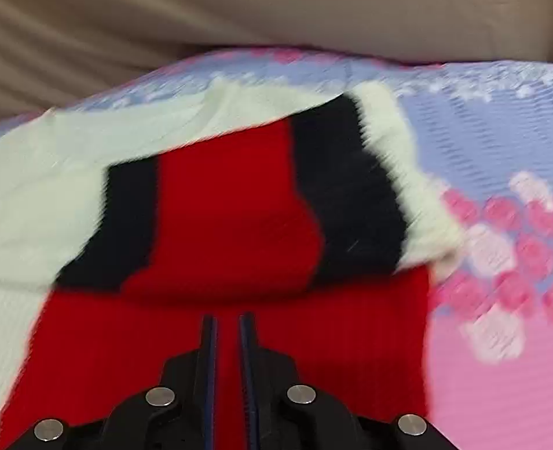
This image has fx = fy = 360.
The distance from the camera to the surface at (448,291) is 6.6 in.
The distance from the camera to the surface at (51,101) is 18.4 in.
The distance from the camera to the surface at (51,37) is 14.7 in.
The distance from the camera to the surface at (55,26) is 14.3 in.
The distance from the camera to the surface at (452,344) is 5.9 in.
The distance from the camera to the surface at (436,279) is 6.9 in.
